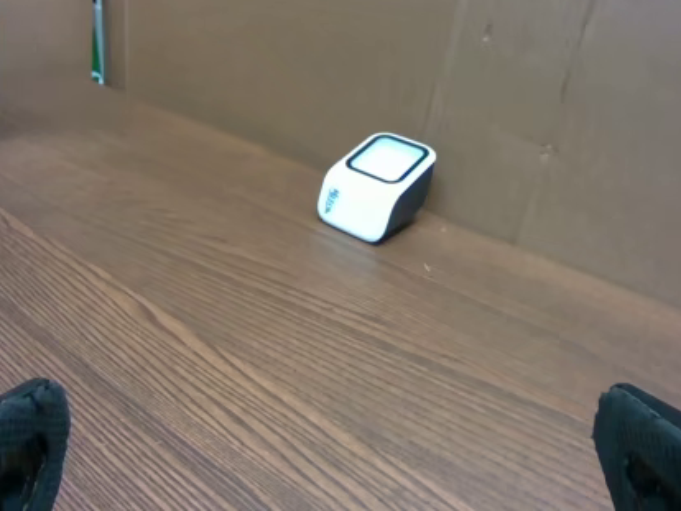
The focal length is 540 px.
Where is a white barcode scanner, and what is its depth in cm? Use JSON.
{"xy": [375, 183], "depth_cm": 56.8}
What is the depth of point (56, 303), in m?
0.401
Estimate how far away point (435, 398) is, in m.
0.375
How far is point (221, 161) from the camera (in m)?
0.723
